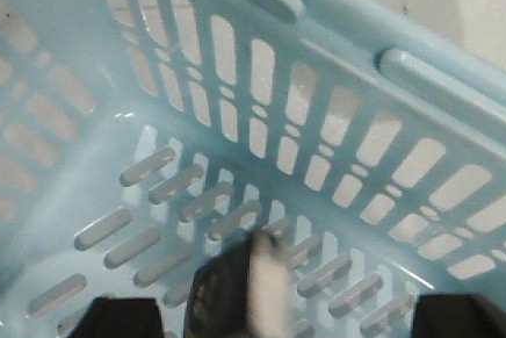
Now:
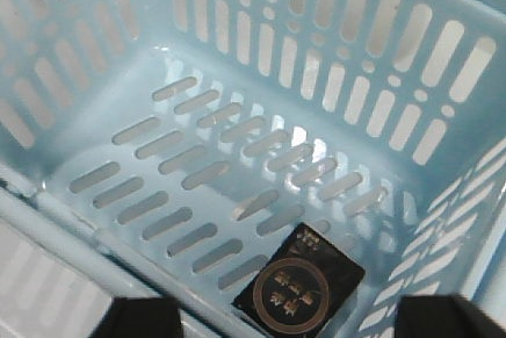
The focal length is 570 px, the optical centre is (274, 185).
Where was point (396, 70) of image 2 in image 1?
[432, 205]
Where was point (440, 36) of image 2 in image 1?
[500, 199]
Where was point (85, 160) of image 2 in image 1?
[44, 274]
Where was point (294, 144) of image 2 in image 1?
[297, 240]
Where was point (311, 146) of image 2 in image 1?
[319, 243]
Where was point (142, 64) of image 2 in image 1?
[104, 136]
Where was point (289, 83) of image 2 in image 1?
[290, 171]
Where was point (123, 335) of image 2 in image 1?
on the gripper
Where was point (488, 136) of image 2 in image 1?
out of view
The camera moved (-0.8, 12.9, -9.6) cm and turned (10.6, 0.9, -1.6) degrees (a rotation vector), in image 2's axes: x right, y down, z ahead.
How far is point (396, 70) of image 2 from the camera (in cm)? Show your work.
Same point in image 1: (432, 205)
Lens distortion: small
Without the rotation = (432, 205) rotated by (-10.6, -0.9, 1.6) degrees = (424, 317)
Parallax in y = 317 - 70 = 247 px
Pixels from centre = 317 - 185 = 132 px
Depth = (focal length × move down - pixels from centre × move ahead) / parallax = (570 × 12.9 - 132 × (-9.6)) / 247 = (7353 - (-1267.2)) / 247 = 8620.2 / 247 = 34.9 cm
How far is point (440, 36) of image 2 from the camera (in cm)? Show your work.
Same point in image 1: (500, 199)
Lens distortion: small
Without the rotation = (500, 199) rotated by (-10.6, -0.9, 1.6) degrees = (493, 312)
Parallax in y = 312 - 36 = 276 px
Pixels from centre = 312 - 185 = 127 px
Depth = (focal length × move down - pixels from centre × move ahead) / parallax = (570 × 12.9 - 127 × (-9.6)) / 276 = (7353 - (-1219.2)) / 276 = 8572.2 / 276 = 31.1 cm
